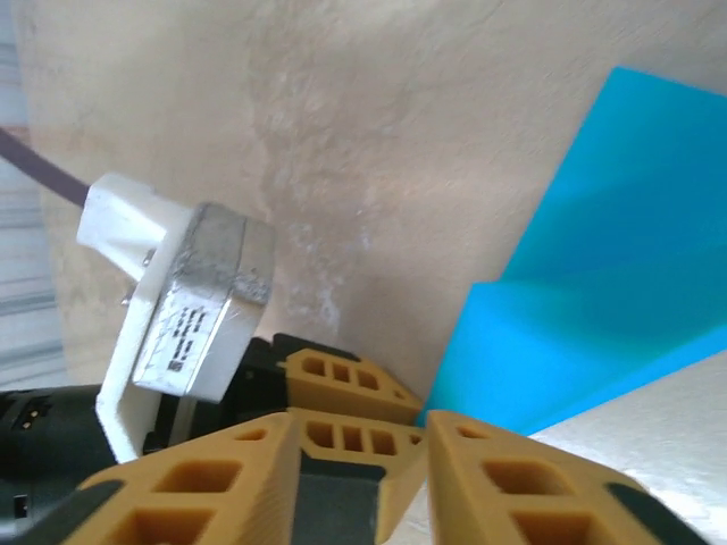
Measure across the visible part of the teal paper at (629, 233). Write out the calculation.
True span ≈ 10.1 cm
Edges: (559, 420), (685, 87)
Span in the image = √((685 - 559)² + (420 - 87)²) = 356 px
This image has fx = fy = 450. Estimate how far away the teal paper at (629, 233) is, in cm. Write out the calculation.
Depth = focal length × true span / span in the image = 450 × 10.1 / 356 = 12.8 cm
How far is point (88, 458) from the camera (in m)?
0.14
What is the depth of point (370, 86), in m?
0.18
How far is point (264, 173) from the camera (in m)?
0.24
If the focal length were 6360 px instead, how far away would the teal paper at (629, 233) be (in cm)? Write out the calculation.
Depth = focal length × true span / span in the image = 6360 × 10.1 / 356 = 180.4 cm
